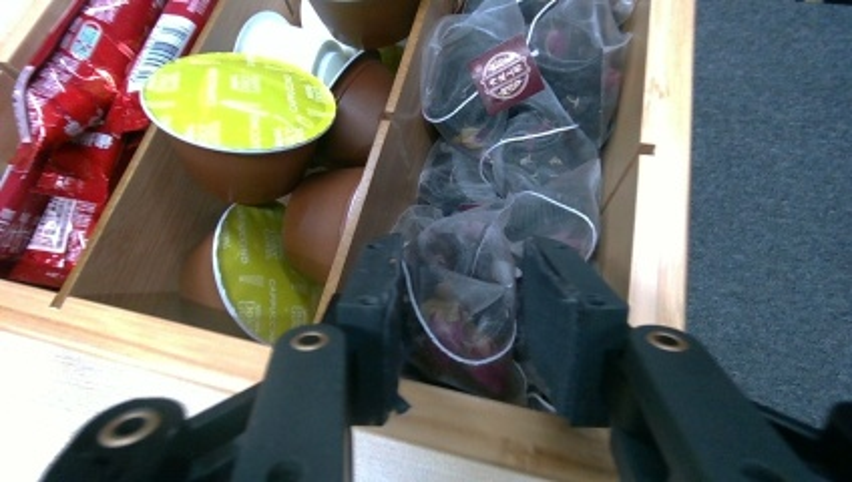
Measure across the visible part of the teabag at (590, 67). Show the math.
Real span: about 2.8 cm
Opposite edges: (554, 89), (626, 46)
Apparent span = sqrt((626 - 554)^2 + (89 - 46)^2) = 84 px
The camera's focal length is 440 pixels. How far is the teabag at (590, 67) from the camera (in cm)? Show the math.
Depth = focal length * real span / apparent span = 440 * 2.8 / 84 = 14.7 cm
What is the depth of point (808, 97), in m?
1.112
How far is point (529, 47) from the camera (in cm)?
14.8
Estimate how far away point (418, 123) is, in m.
0.144
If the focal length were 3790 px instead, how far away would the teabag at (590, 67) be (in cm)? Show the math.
Depth = focal length * real span / apparent span = 3790 * 2.8 / 84 = 126.3 cm
